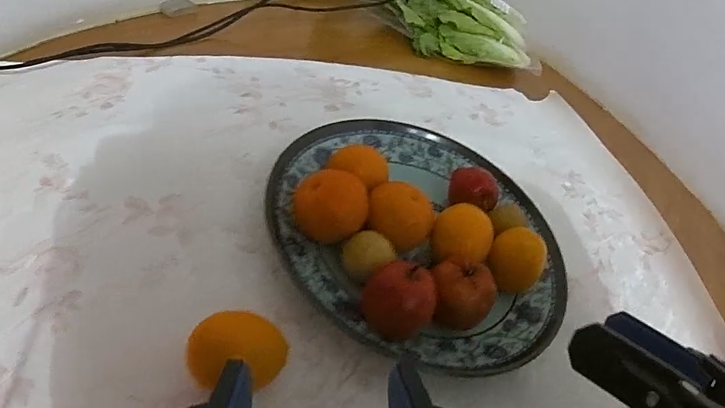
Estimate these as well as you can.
Do you know how wide the orange at column 328, row 200 is? I need it in centimetres. Just the number. 3.4
Do you know how wide the red apple at column 400, row 293 is? I need it in centimetres. Just the number. 3.1
Say which is nearer to the lens: the blue patterned plate or the red fruit at column 464, row 286. red fruit
